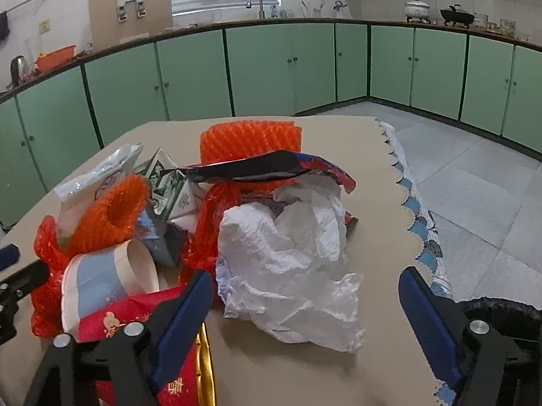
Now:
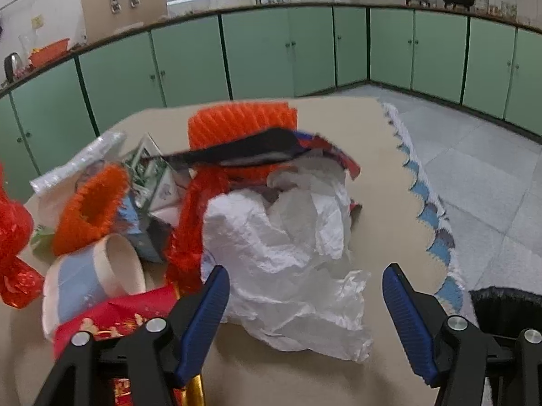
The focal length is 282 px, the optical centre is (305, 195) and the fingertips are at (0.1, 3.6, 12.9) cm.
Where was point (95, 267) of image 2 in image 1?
[117, 269]
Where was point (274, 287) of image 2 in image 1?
[280, 286]
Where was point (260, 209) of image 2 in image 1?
[269, 219]
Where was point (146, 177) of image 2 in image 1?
[164, 188]
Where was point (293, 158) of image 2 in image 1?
[296, 176]
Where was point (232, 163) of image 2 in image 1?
[244, 178]
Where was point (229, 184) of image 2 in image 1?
[241, 196]
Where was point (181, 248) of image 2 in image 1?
[197, 252]
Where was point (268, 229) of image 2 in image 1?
[275, 236]
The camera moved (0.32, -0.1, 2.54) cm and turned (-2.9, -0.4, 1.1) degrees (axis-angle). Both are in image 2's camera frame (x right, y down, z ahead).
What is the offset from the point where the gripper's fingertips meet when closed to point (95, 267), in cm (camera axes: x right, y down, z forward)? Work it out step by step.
Same point in image 1: (117, 269)
Lens distortion: too large to triangulate
Depth by eye ≈ 13.8 cm
Right of the camera ≈ -13.4 cm
Down from the camera ≈ 4.6 cm
From the fingertips = (right, down, depth) − fingertips = (-13.4, 4.6, 13.8) − (0.1, 3.6, 12.9) = (-13.5, 1.0, 0.9) cm
If I closed now, would that point be between the fingertips? no
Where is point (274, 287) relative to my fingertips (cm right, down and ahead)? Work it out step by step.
Same point in image 1: (280, 286)
Lens distortion: small
Corrected for the turn = (280, 286) rotated by (2.9, 0.4, -1.1) degrees = (284, 271)
Parallax in y = 271 − 287 = -16 px
Pixels from centre = 271 − 195 = 76 px
Depth = (focal length × move down − pixels from centre × move ahead) ÷ parallax = (282 × (-0.1) − 76 × 2.54) ÷ (-16) = (-28.2 − 193.04) ÷ (-16) = -221.24 ÷ (-16) = 13.8 cm
Right of the camera ≈ -1.6 cm
Down from the camera ≈ 4.7 cm
From the fingertips = (right, down, depth) − fingertips = (-1.6, 4.7, 13.8) − (0.1, 3.6, 12.9) = (-1.7, 1.1, 0.9) cm
If I closed now, would that point be between the fingertips? maybe
